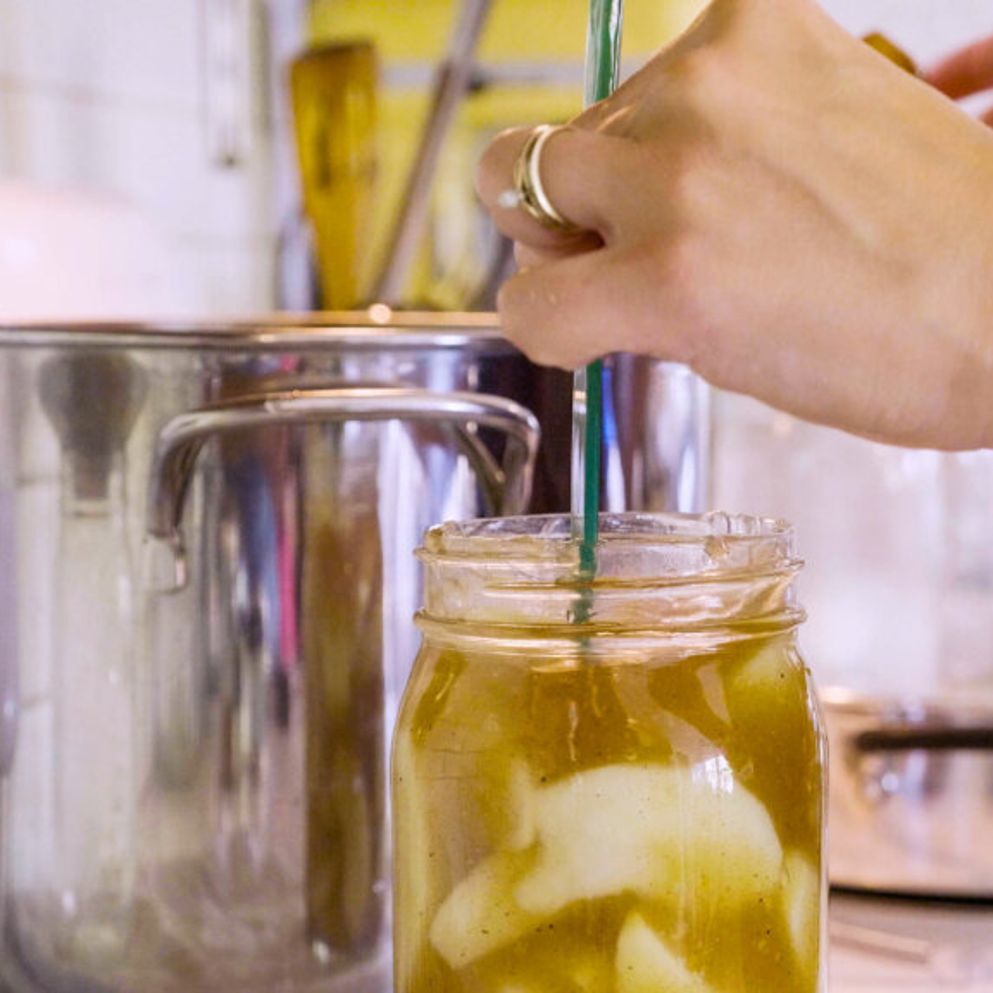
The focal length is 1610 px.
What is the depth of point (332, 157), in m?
0.978
